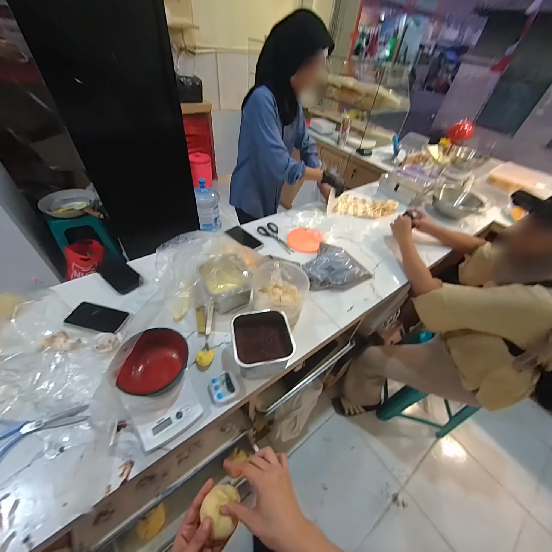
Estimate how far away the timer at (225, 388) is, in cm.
55.4
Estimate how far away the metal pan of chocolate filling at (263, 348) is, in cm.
59.4
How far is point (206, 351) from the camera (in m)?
0.630
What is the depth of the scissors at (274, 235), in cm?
98.1
